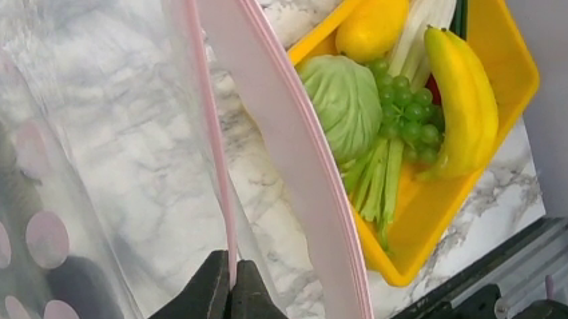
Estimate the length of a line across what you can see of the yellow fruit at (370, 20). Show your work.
True size ~ 5.2 cm
Opposite edges: (358, 8), (394, 44)
Apparent size = sqrt((394 - 358)**2 + (44 - 8)**2) = 51 px
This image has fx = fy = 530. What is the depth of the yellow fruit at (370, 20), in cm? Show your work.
Distance from the camera = focal length * true size / apparent size = 530 * 5.2 / 51 = 54.0 cm
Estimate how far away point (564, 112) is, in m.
0.74
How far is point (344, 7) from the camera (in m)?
0.48
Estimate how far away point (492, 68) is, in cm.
67.8
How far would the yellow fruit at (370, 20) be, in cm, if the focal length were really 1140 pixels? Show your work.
Distance from the camera = focal length * true size / apparent size = 1140 * 5.2 / 51 = 116.2 cm
